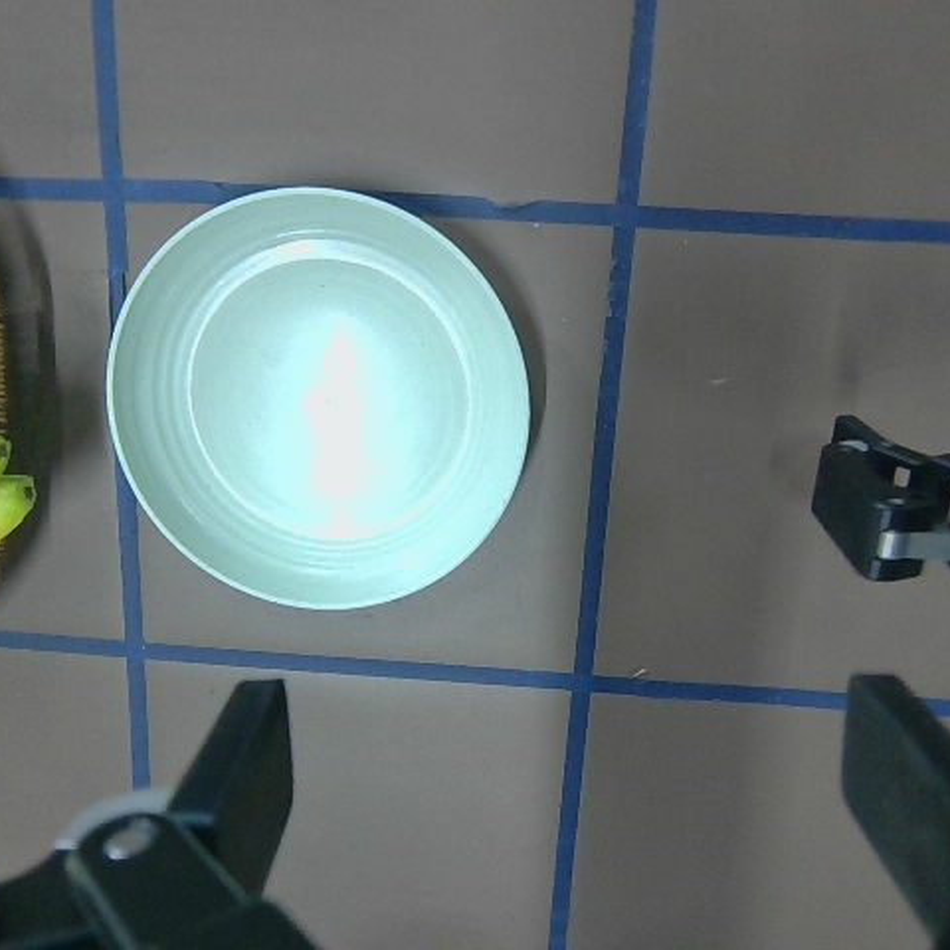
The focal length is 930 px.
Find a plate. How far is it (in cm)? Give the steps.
Pixel: (317, 390)
Endpoints: (107, 398), (527, 398)
Apparent size = 527 - 107 = 420 px
Actual size: about 19.4 cm
Distance = focal length * actual size / apparent size = 930 * 19.4 / 420 = 43.0 cm
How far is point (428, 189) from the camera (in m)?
0.423
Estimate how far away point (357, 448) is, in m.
0.450
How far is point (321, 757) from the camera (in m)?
0.504
